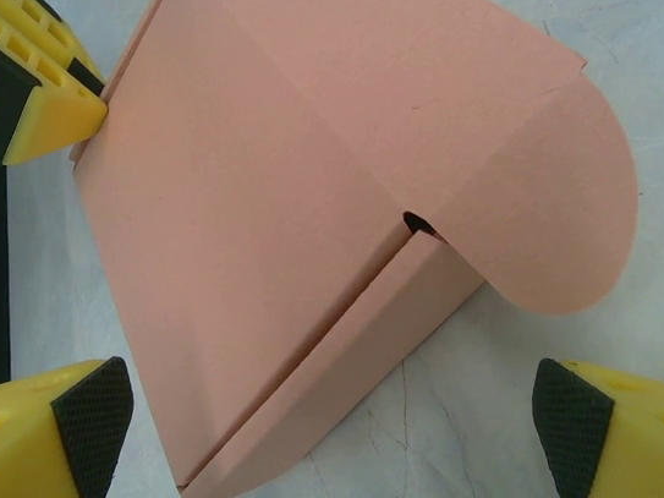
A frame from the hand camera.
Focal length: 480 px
How far does the hand need to go straight ahead to be even with the paper box at (339, 143)? Answer in meters. Answer in a sentence. -> To be level with the paper box at (339, 143), the gripper must still advance 0.036 meters.
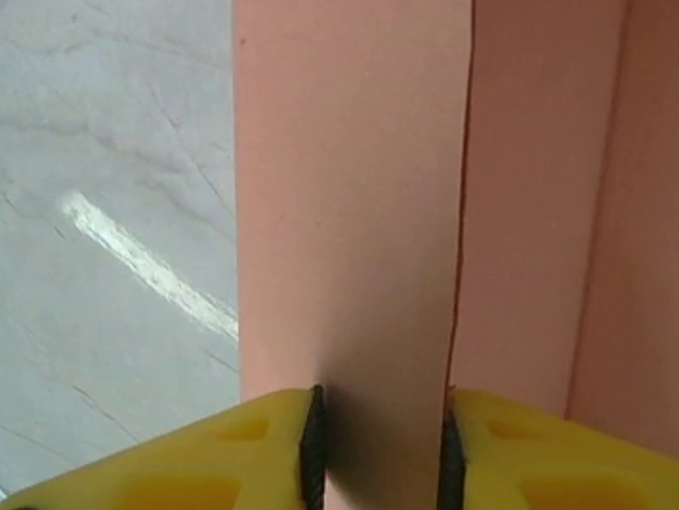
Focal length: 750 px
How far does the hand need to go straight ahead to be even with the paper box at (611, 144)? Answer in meters. Answer in a sentence. -> To be level with the paper box at (611, 144), the gripper must still advance 0.083 meters.
